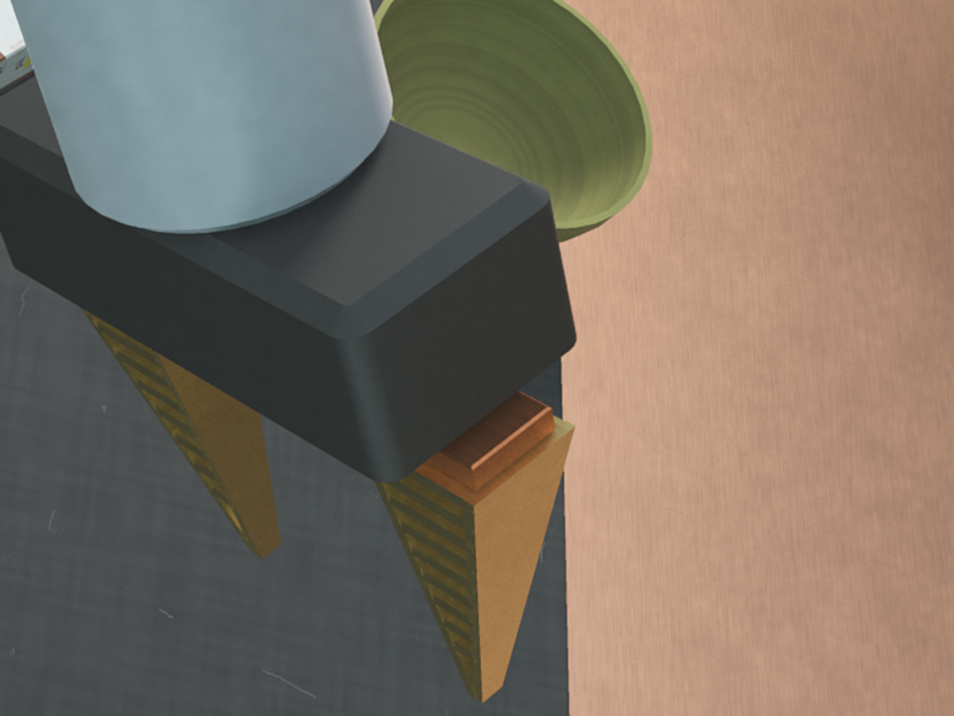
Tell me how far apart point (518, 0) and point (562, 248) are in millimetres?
863

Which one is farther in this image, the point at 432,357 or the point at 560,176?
the point at 560,176

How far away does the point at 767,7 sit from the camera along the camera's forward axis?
209.7 cm

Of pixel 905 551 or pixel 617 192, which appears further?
pixel 905 551

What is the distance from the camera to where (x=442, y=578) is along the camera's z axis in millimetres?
482

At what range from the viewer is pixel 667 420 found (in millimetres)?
1795

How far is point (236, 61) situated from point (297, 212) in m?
0.036

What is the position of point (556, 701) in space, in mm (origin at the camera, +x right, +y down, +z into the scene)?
(29, 124, 862)

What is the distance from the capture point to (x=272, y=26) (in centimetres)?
41.4

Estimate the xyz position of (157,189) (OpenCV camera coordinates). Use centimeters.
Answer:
(-5.8, -3.0, 43.0)

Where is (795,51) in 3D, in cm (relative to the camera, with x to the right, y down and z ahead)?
(27.9, -26.8, 208.3)

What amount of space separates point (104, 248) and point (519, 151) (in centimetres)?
53.4

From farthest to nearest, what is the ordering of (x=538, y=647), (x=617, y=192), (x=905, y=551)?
1. (x=905, y=551)
2. (x=617, y=192)
3. (x=538, y=647)

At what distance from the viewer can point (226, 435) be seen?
0.539 m

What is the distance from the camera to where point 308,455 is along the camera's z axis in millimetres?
868

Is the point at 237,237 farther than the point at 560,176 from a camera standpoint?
No

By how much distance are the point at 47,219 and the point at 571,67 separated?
1.744ft

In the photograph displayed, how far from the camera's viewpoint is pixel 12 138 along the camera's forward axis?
18.85 inches

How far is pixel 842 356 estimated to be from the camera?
1.914m

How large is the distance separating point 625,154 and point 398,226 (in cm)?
54.7

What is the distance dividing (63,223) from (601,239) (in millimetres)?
1399

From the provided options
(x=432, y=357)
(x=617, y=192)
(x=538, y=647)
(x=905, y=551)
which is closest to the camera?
(x=432, y=357)

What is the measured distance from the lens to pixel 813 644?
1.746 metres
